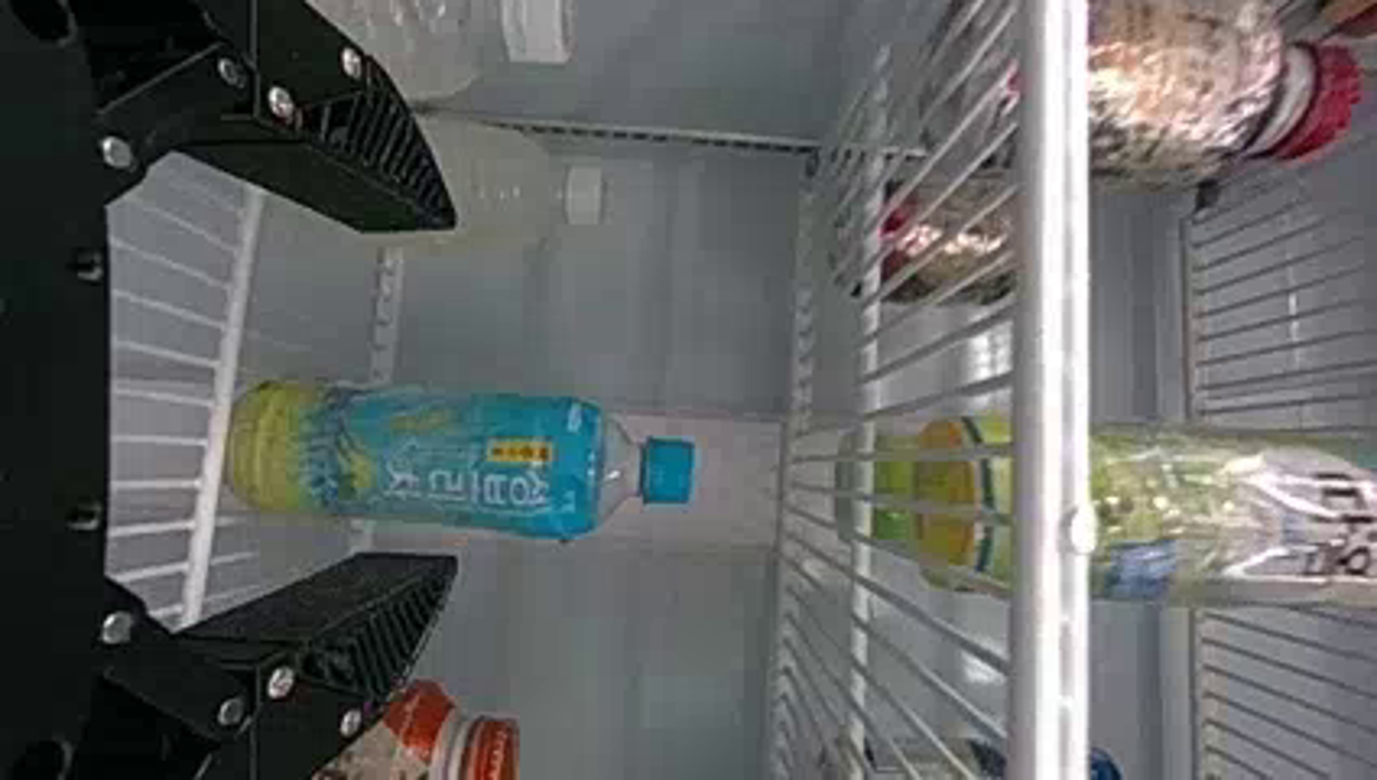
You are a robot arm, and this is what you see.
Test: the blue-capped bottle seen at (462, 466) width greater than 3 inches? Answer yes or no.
No.
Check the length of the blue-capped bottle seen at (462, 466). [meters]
0.202 meters.
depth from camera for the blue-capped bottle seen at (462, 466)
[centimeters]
30.3 centimeters.
